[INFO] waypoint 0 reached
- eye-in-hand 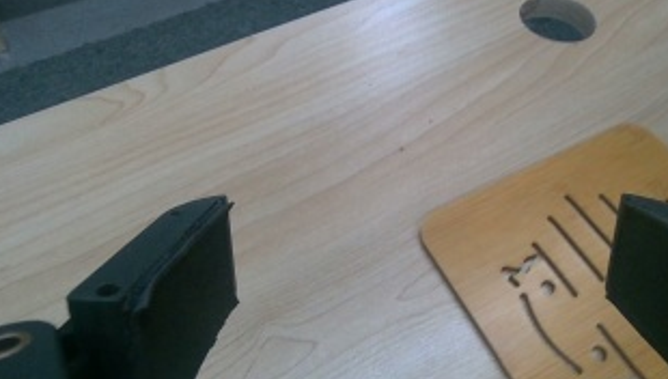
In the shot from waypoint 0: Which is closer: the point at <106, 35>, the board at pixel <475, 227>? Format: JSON {"answer": "board at pixel <475, 227>"}
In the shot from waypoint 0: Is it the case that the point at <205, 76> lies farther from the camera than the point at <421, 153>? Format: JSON {"answer": true}
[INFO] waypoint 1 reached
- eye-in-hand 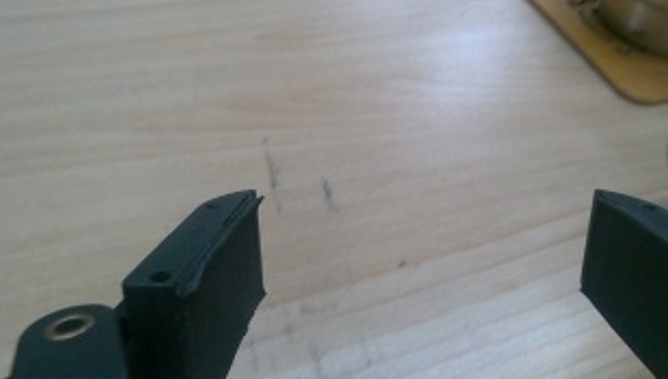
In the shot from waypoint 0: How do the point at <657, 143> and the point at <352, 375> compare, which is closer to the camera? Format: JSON {"answer": "point at <352, 375>"}
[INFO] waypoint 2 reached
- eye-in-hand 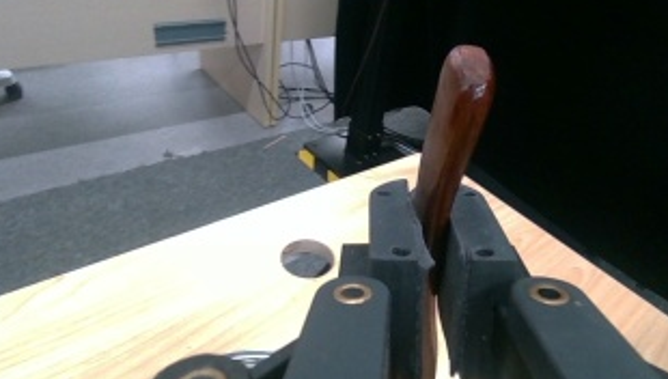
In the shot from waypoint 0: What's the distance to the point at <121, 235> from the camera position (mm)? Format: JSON {"answer_mm": 219}
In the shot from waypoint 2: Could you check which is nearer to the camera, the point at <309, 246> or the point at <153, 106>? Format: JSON {"answer": "point at <309, 246>"}
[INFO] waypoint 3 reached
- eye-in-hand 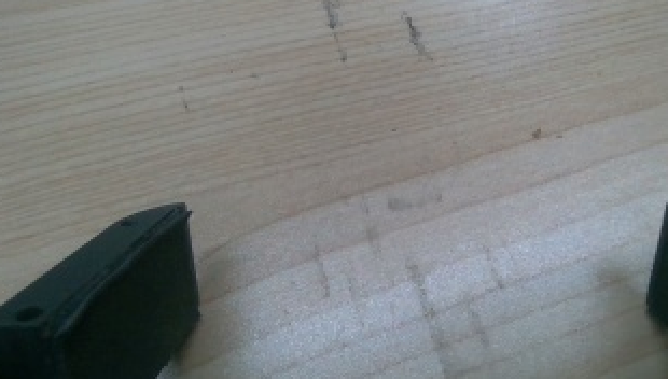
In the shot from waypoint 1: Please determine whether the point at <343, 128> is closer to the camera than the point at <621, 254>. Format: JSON {"answer": false}
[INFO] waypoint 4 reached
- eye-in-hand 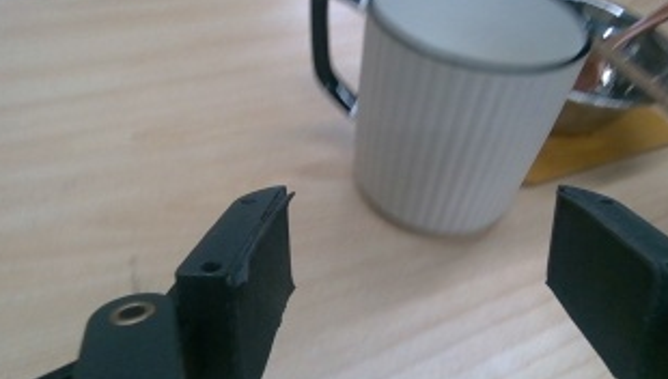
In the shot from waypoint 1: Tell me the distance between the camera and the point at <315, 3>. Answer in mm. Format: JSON {"answer_mm": 291}
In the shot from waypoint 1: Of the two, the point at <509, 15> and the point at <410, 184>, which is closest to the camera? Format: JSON {"answer": "point at <410, 184>"}
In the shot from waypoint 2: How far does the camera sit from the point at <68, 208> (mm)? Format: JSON {"answer_mm": 1300}
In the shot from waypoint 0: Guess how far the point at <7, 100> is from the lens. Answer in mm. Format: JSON {"answer_mm": 1136}
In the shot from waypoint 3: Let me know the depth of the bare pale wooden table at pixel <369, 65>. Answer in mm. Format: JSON {"answer_mm": 126}
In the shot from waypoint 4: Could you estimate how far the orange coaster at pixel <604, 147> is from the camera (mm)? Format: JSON {"answer_mm": 273}
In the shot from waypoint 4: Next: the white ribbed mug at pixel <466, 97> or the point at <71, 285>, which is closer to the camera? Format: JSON {"answer": "white ribbed mug at pixel <466, 97>"}
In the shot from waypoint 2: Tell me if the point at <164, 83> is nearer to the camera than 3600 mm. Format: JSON {"answer": true}
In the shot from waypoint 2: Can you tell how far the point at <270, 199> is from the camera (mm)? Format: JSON {"answer_mm": 1428}
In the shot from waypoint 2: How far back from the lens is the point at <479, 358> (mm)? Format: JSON {"answer_mm": 79}
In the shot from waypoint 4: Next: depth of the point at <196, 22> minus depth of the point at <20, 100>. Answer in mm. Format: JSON {"answer_mm": 70}
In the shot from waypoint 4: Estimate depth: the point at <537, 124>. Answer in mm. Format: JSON {"answer_mm": 182}
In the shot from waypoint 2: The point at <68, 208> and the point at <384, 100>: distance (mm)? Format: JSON {"answer_mm": 959}
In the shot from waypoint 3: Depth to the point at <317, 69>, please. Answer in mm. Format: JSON {"answer_mm": 127}
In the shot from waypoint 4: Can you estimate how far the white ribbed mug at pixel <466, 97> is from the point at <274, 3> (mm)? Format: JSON {"answer_mm": 250}
